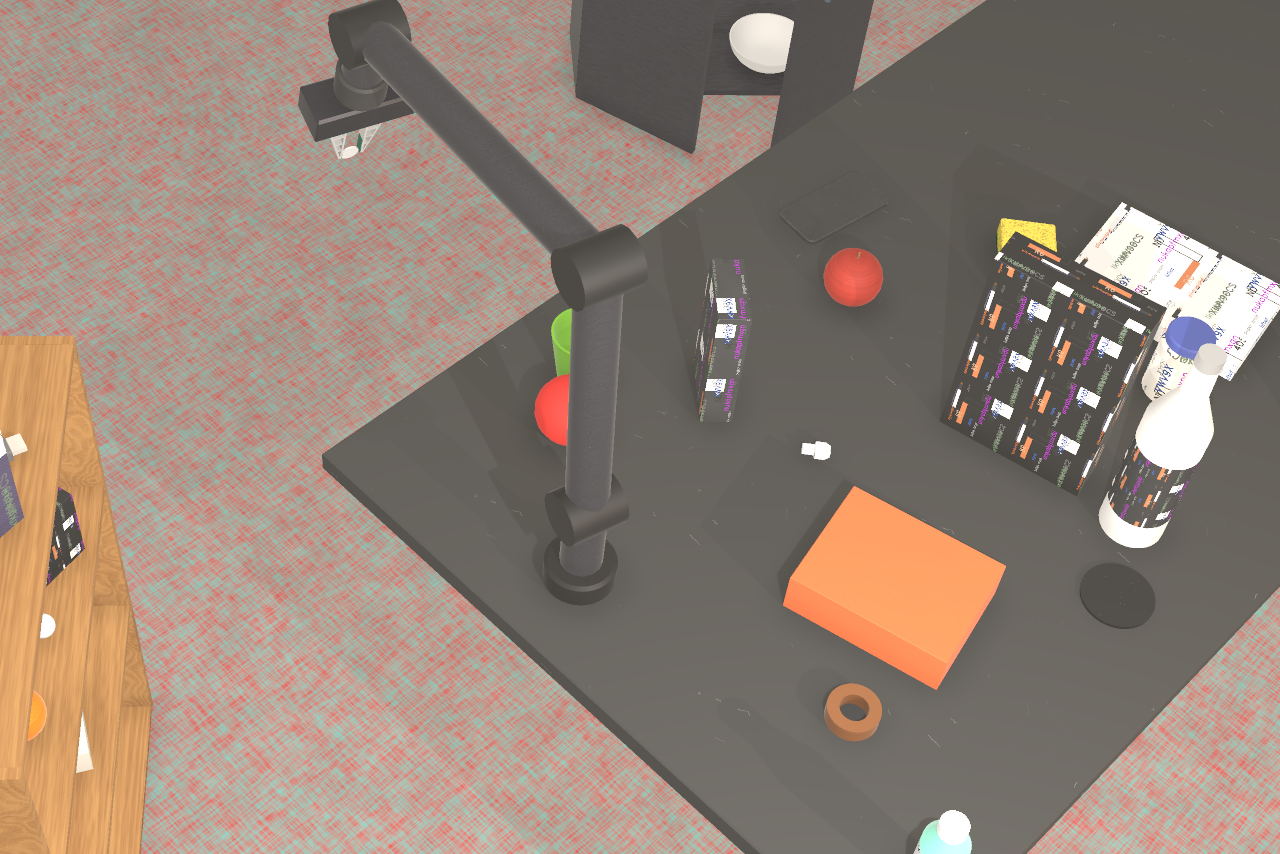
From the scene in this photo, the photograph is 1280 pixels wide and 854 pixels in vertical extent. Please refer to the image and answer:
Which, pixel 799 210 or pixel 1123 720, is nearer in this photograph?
pixel 1123 720

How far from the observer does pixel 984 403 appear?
89.38 inches

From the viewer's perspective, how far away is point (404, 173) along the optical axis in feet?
12.432

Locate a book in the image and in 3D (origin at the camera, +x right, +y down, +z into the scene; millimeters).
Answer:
(1185, 280), at (696, -187, 2482)

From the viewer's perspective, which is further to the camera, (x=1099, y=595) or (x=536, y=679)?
(x=536, y=679)

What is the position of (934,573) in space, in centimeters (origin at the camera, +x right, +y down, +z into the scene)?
(32.2, 16.0, 212.8)

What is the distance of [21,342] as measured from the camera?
2331mm

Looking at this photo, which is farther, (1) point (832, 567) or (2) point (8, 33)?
(2) point (8, 33)

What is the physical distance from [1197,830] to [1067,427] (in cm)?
111.3

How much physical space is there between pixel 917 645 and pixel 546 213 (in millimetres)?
629

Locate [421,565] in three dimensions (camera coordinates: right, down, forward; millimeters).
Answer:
(-362, 230, 3228)

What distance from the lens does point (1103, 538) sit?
224.9 cm

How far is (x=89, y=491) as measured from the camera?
2.553 metres

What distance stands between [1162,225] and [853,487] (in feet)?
2.141

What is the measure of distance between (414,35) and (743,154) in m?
0.739

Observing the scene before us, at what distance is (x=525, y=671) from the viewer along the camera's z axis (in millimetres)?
3120

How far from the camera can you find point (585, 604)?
6.971ft

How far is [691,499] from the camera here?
2232 millimetres
